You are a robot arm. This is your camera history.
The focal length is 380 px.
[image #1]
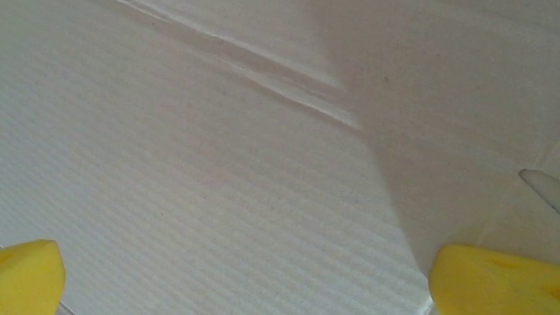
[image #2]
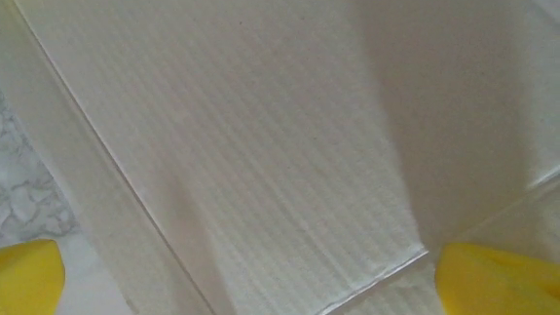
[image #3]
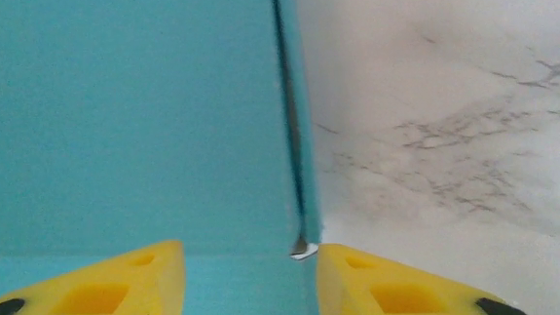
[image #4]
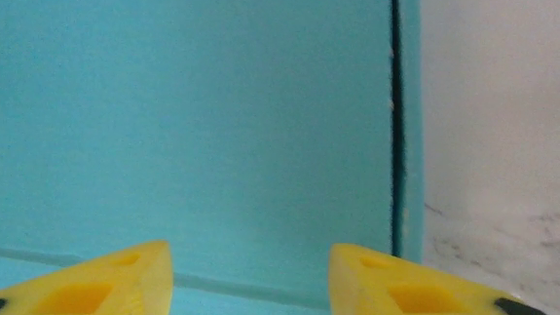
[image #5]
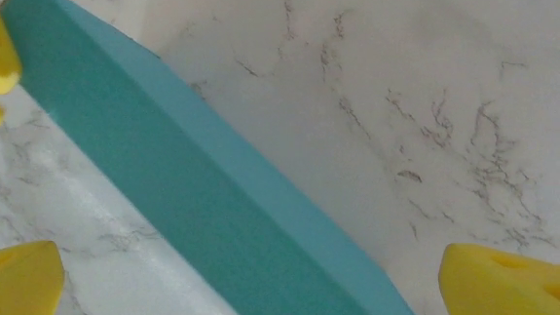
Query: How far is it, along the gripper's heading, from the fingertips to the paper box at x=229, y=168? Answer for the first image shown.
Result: 2.9 centimetres.
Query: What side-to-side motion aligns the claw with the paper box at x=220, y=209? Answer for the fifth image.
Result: Left: 1.0 centimetres.
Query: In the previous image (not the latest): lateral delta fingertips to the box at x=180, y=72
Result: Left: 2.6 centimetres.
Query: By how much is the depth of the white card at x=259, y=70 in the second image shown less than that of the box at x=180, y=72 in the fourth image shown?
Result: 2.6 centimetres.
